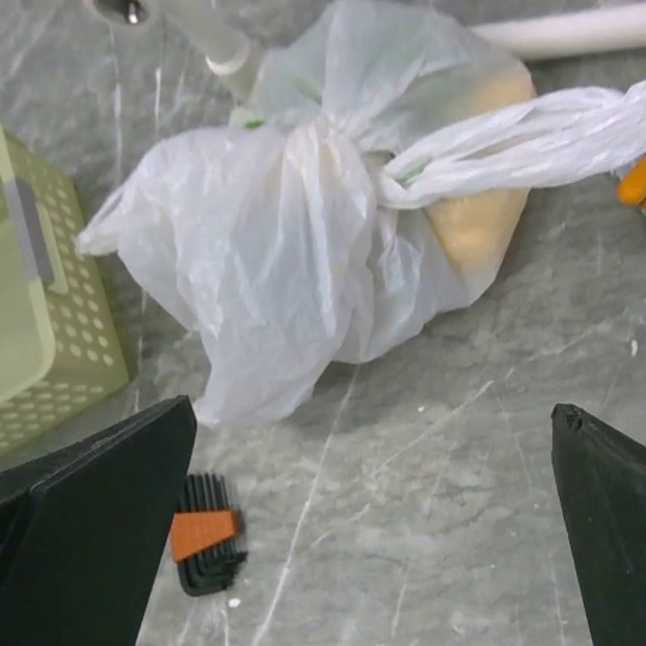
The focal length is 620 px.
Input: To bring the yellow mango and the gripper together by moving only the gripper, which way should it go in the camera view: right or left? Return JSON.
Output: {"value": "right"}
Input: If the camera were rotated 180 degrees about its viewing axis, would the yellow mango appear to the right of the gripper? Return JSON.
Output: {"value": "no"}
